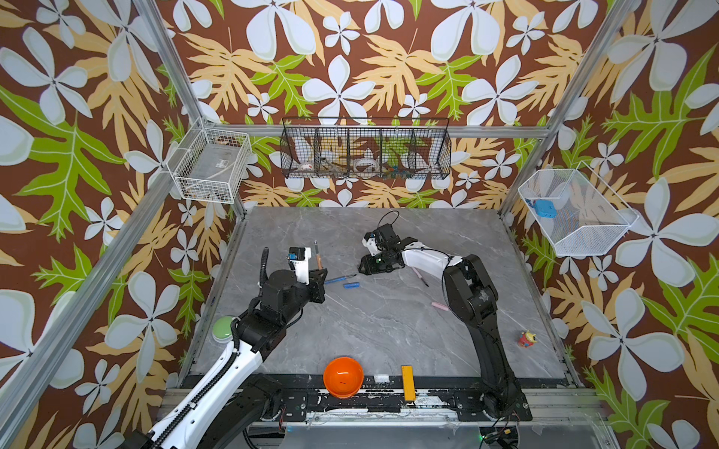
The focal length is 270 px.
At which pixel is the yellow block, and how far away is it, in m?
(409, 377), 0.796 m
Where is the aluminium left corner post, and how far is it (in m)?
(188, 90), 0.844 m
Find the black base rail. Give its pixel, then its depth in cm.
(278, 396), 67.0 cm
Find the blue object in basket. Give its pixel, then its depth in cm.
(543, 207), 87.2 cm
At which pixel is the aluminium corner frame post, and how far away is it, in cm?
(615, 25), 71.3 cm
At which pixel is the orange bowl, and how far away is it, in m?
(343, 376), 0.792 m
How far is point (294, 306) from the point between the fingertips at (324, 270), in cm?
16.9
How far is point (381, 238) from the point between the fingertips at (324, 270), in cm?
21.6
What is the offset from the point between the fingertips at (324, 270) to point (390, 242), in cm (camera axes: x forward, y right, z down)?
8.4, 19.1, -7.7
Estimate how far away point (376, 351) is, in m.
0.86
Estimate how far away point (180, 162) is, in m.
0.79
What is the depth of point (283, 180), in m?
1.15
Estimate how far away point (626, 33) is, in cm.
70.3
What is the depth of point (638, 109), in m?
0.66
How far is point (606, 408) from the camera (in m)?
0.74
